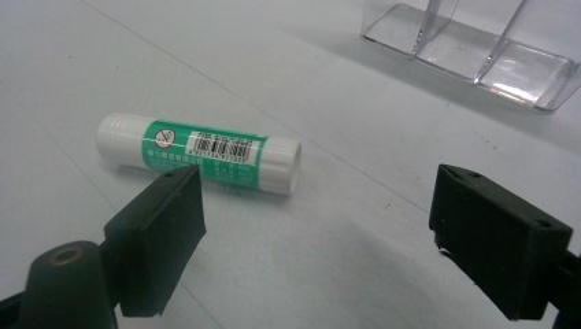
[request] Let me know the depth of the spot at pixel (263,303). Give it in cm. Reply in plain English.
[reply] From the viewpoint of this photo, the spot at pixel (263,303) is 11.8 centimetres away.
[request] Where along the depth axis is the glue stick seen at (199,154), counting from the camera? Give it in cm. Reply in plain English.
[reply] The glue stick seen at (199,154) sits 13.2 centimetres from the camera.
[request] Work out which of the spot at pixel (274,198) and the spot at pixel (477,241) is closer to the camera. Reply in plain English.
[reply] Comparing the spot at pixel (274,198) with the spot at pixel (477,241), the nearer to the camera is the spot at pixel (477,241).
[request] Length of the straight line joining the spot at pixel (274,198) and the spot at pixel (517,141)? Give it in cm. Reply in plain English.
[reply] Taking depth into account, the spot at pixel (274,198) and the spot at pixel (517,141) are 13.3 centimetres apart.
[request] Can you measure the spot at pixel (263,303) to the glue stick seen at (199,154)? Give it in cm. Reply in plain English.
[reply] The glue stick seen at (199,154) lies at a distance from the spot at pixel (263,303) of about 6.8 centimetres.
